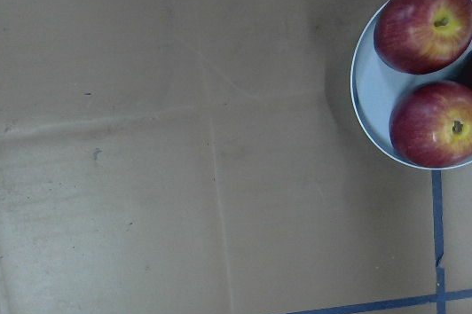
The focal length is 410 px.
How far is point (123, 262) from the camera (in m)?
0.446
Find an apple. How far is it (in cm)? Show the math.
Location: (431, 117)
Opposite edges: (430, 82), (430, 167)
Size in the image = 167 - 82 = 85 px
Real size ≈ 7.8 cm
Distance = focal length * real size / size in the image = 410 * 7.8 / 85 = 37.6 cm
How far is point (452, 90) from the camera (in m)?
0.366
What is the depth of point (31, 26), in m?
0.409
